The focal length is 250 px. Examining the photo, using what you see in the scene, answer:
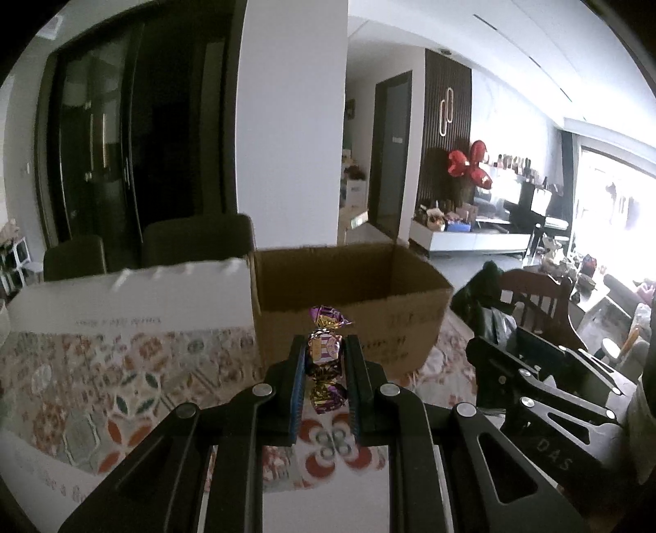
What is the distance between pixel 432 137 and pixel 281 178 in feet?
5.79

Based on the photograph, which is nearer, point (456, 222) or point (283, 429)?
point (283, 429)

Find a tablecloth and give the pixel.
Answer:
(102, 377)

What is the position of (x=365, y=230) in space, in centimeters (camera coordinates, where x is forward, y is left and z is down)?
(329.2, -54.0, -64.9)

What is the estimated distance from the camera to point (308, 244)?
1.53 metres

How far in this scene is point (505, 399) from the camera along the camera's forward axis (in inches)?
3.69

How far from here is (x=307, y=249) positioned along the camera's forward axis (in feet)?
1.16

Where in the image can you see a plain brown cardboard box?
(349,303)

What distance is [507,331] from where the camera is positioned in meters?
0.15

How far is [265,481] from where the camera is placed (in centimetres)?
19.7

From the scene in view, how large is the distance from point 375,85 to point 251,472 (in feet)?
12.52

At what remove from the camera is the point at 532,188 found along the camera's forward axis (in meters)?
2.44

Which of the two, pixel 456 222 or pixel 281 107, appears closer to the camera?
pixel 281 107

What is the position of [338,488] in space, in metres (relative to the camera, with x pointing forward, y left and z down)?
(0.195, -0.014, 0.218)

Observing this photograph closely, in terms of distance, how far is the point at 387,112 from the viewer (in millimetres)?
2750

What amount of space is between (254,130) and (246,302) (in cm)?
105.5

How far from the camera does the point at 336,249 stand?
0.36m

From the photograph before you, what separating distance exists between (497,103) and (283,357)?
355.9cm

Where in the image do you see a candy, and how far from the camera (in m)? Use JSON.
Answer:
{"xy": [325, 352], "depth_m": 0.110}

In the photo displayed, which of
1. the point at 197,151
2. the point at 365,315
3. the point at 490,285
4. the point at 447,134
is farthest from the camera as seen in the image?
the point at 447,134
